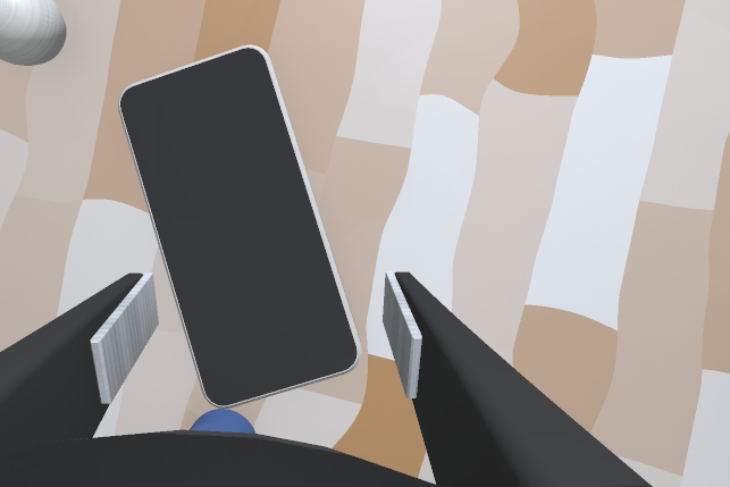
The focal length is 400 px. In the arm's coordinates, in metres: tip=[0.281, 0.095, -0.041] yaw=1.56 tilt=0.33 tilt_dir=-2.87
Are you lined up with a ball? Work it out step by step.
Ball: at (15, 22)
Spot straight below the gripper: (293, 270)
Gap right in the image ≈ -0.104 m
Gap up in the image ≈ 0.097 m
Image right, in the arm's axes = (cos(yaw), sin(yaw)) = (cos(1.56), sin(1.56)) = (0.011, 1.000)
Image up, in the arm's axes = (-sin(yaw), cos(yaw)) = (-1.000, 0.011)
Move = gap right · image right + gap up · image up = -0.104 · (0.011, 1.000) + 0.097 · (-1.000, 0.011) = (-0.098, -0.103) m
Target = tip + move = (0.281, 0.095) + (-0.098, -0.103) = (0.183, -0.008) m
Length of the move = √((-0.098)² + (-0.103)²) = 0.142 m
Lined up (within 0.02 m)? 0.142 ≥ 0.02, so no
